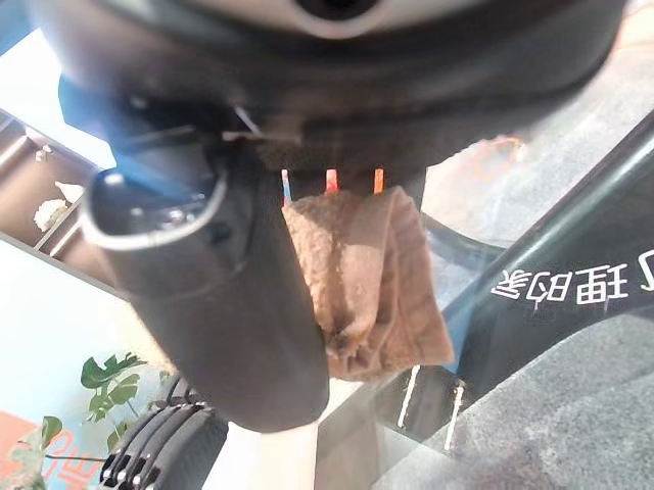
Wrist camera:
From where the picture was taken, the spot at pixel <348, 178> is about 8.9 cm away.
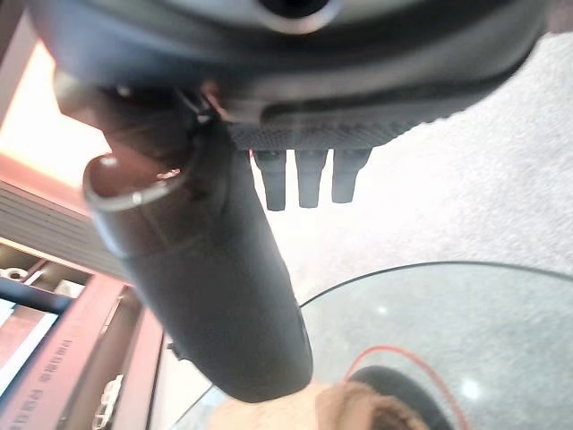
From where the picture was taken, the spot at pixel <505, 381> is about 13.9 cm away.
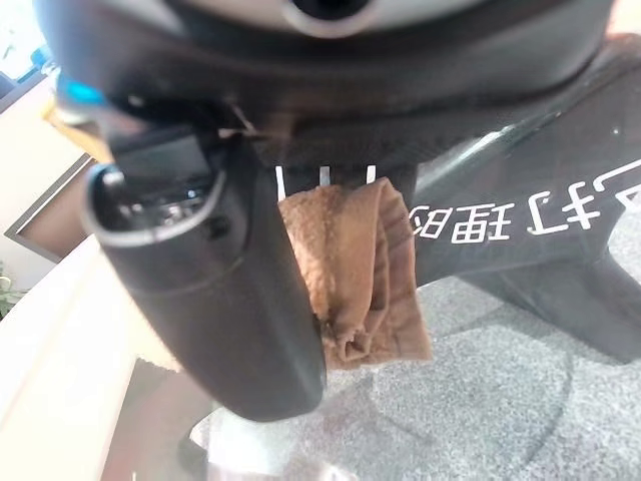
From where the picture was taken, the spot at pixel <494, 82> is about 4.6 cm away.
